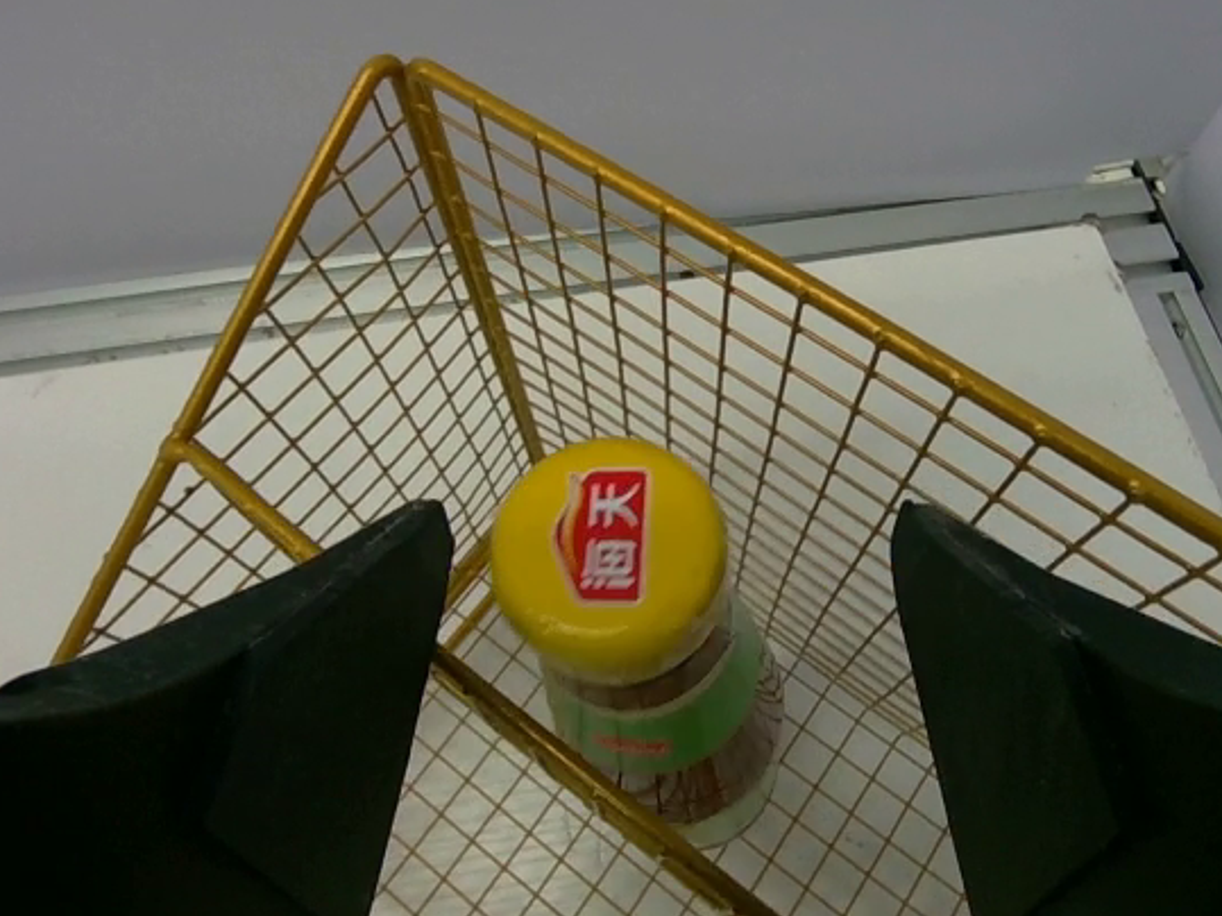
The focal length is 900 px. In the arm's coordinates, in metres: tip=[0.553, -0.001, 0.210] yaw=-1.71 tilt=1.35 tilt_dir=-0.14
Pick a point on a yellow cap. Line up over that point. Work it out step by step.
Yellow cap: pixel (611, 533)
Spot straight below the gripper: (665, 520)
Error right in the picture ≈ -0.007 m
Error up in the picture ≈ -0.011 m
Picture right, in the arm's axes = (cos(yaw), sin(yaw)) = (cos(-1.71), sin(-1.71)) = (-0.139, -0.990)
Picture up, in the arm's axes = (-sin(yaw), cos(yaw)) = (0.990, -0.139)
Move = error right · picture right + error up · picture up = -0.007 · (-0.139, -0.990) + (-0.011) · (0.990, -0.139) = (-0.010, 0.008) m
Target = tip + move = (0.553, -0.001) + (-0.010, 0.008) = (0.543, 0.007) m
Distance to move = √((-0.010)² + 0.008²) = 0.013 m
Lined up before moving (within 0.02 m)? 0.013 < 0.02, so yes
